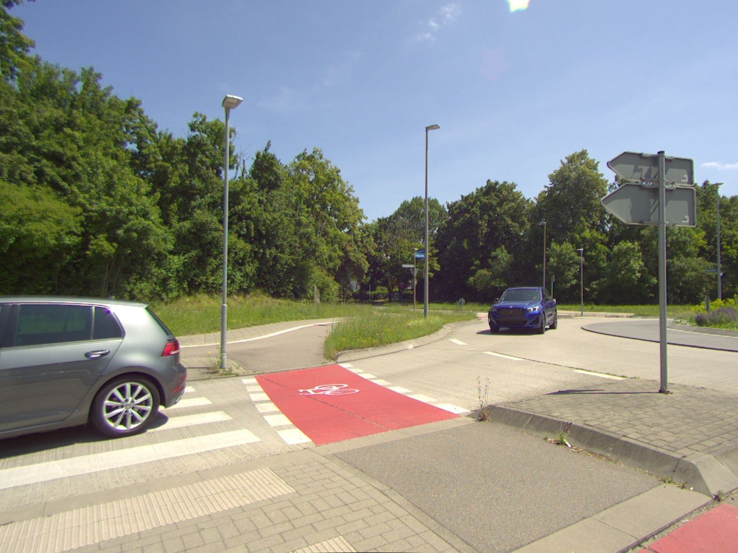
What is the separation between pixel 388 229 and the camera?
225ft

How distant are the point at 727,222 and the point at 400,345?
6158 cm

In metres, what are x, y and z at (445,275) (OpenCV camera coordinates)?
(11.04, -0.06, 65.11)

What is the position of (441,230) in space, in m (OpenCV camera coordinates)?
(11.95, -7.22, 74.76)

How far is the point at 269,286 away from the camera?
27.3 m

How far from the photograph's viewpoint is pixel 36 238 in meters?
14.4

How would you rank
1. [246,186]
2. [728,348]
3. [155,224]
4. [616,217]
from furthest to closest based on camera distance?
[246,186] → [155,224] → [728,348] → [616,217]

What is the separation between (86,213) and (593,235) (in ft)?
165

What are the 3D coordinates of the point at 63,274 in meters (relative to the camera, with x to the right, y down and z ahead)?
(-11.39, -0.05, 16.97)

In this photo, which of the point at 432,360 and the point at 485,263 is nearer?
the point at 432,360

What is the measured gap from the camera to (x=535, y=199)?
57499 millimetres

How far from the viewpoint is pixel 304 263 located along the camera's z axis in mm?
30113

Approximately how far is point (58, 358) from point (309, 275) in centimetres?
2769

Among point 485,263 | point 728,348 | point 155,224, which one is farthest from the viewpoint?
point 485,263

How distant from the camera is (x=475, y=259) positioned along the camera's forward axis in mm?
60793

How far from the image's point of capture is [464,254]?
62695mm

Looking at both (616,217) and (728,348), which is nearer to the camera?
(616,217)

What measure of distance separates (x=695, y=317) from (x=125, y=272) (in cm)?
2151

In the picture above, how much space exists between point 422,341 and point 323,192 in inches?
1181

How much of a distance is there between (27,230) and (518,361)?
14460 millimetres

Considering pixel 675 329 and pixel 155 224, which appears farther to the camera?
pixel 155 224

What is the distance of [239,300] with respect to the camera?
926 inches

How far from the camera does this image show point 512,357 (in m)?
9.76
